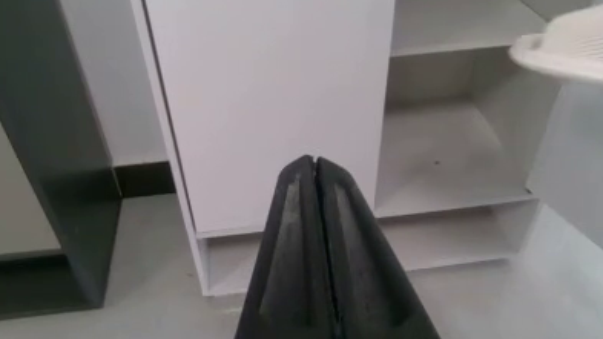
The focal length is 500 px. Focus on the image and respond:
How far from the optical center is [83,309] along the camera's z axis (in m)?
0.628

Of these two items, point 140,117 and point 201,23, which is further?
point 140,117

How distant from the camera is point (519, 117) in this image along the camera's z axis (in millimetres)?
627

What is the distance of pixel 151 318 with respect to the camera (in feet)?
2.077

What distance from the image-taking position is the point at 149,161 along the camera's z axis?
77.9cm

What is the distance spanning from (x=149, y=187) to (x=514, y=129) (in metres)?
0.547

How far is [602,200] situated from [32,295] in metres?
0.674

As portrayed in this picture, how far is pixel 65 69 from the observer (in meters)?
0.610

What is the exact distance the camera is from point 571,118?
21.26 inches

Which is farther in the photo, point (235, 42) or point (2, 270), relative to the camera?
point (2, 270)

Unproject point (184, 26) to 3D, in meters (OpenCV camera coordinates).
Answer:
(-0.099, -0.119, 0.423)

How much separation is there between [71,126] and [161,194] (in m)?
0.230

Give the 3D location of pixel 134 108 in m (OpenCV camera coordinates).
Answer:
(-0.243, -0.088, 0.720)

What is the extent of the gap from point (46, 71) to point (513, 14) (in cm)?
52.7

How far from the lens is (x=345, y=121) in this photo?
1.687ft

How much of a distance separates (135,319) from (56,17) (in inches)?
15.26

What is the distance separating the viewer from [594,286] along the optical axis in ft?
2.233

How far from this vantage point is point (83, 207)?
62.0cm

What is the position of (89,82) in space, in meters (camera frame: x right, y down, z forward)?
(-0.294, -0.121, 0.686)

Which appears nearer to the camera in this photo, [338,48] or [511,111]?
[338,48]

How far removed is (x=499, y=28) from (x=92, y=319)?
60.0cm
